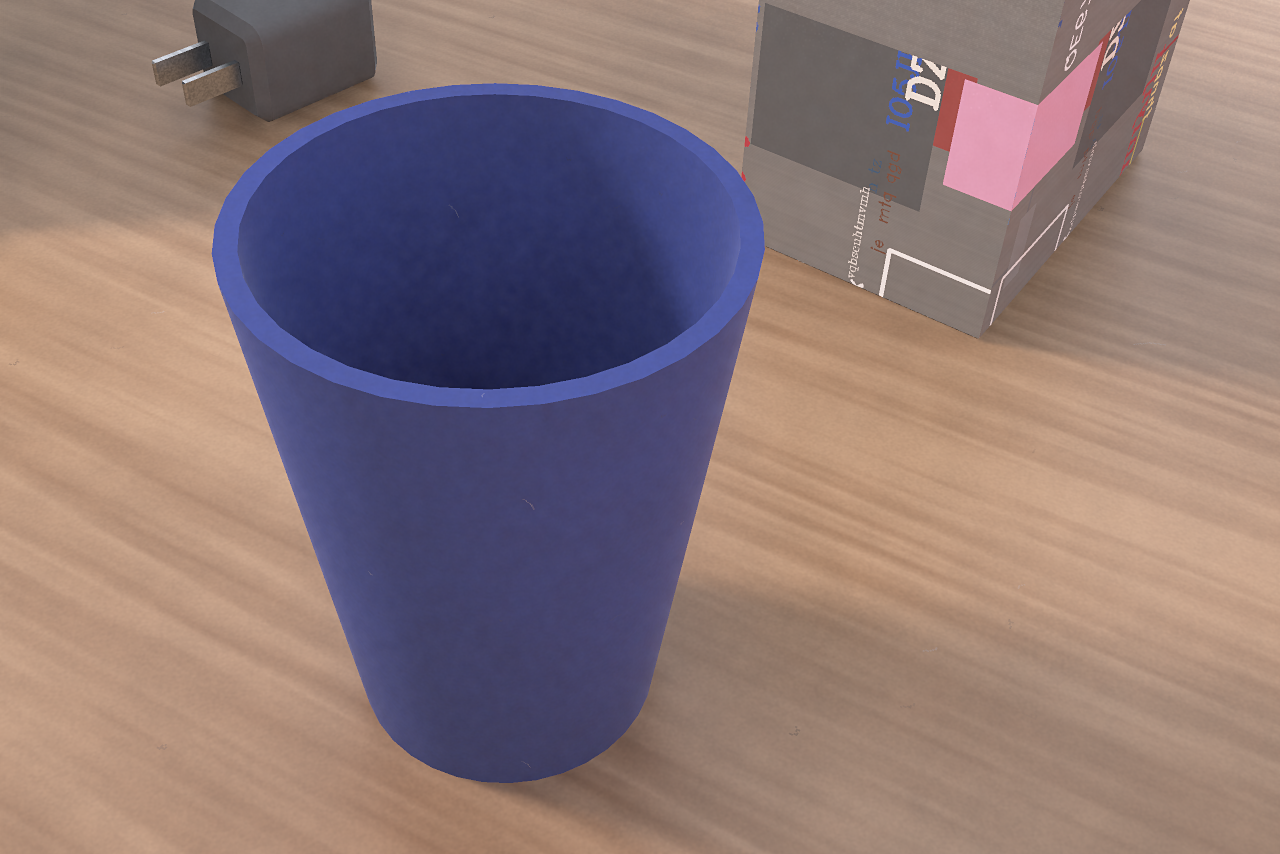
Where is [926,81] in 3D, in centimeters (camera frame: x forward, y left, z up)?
(28.0, -5.5, 6.6)

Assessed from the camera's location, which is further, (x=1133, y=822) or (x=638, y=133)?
(x=1133, y=822)

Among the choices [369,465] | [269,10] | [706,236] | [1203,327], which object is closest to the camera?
[369,465]

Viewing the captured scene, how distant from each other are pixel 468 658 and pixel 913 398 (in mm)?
129

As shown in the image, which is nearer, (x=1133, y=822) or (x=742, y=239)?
(x=742, y=239)

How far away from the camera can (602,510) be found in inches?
6.98

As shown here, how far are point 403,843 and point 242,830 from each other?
2.4cm

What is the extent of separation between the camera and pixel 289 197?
0.635 feet

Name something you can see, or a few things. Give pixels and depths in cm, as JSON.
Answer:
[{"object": "charger", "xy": [273, 53], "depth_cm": 34.6}]

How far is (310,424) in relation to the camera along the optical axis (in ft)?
0.555

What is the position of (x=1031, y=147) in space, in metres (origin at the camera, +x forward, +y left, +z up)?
(0.277, -0.074, 0.053)

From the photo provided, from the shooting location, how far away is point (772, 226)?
0.323 metres

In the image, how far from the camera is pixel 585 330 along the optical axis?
0.738 feet

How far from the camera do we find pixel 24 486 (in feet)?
0.875

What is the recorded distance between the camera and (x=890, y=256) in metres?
0.308

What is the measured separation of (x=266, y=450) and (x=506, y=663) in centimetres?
9.8

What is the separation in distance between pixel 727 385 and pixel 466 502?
0.038 m

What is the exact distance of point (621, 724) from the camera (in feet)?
0.748
